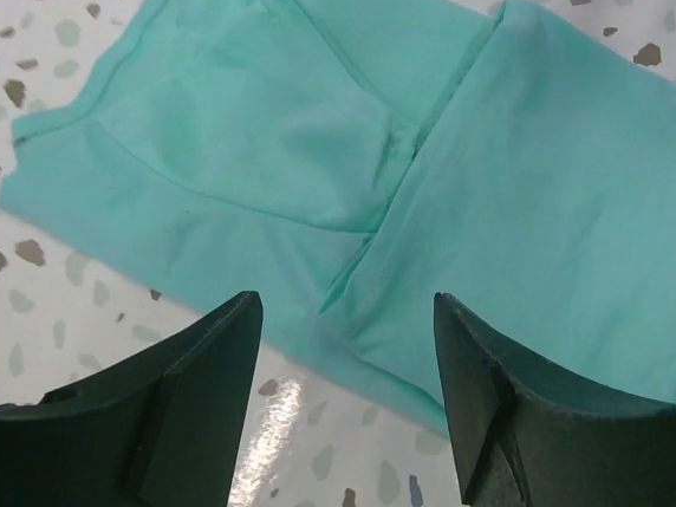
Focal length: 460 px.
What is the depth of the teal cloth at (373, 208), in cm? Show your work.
True size: about 23.9 cm
Edges: (296, 360), (473, 13)
Apparent size = sqrt((473 - 296)^2 + (360 - 13)^2) = 390 px
Depth = focal length * true size / apparent size = 460 * 23.9 / 390 = 28.2 cm
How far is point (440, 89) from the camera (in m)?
0.283
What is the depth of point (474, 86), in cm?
25.9
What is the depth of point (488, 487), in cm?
8.6
